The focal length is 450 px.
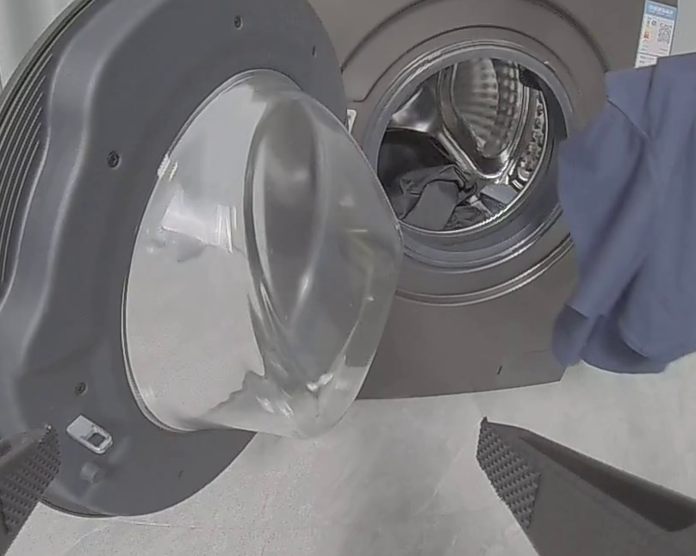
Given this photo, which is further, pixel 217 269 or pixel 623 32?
pixel 623 32

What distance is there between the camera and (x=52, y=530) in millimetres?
528

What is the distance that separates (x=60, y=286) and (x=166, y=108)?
10.5cm

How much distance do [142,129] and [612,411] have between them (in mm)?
973

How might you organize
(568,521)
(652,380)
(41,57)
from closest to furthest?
(568,521)
(41,57)
(652,380)

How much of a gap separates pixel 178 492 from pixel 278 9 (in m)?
0.379

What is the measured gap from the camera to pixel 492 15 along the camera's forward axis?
48.5 centimetres

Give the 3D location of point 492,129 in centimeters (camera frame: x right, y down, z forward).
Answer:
(30.3, -29.4, 87.9)

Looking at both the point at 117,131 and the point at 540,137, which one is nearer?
the point at 117,131

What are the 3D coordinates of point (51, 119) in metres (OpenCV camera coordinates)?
(-0.129, -0.067, 0.159)

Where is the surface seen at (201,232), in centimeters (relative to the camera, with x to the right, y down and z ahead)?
(-7.9, -2.4, 23.1)

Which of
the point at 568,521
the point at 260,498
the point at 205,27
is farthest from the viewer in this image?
the point at 260,498

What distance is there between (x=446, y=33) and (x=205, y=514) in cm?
73.5

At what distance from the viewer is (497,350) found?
79.2 centimetres

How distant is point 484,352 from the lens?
0.788m

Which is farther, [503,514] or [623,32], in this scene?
[503,514]

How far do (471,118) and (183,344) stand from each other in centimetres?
78.1

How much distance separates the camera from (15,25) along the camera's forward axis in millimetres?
732

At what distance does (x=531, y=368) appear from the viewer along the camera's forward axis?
0.838 metres

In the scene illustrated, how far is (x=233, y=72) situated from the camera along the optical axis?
25.2 centimetres

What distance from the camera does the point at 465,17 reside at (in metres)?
0.484

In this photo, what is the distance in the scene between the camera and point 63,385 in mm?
192

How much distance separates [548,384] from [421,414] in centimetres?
28.7
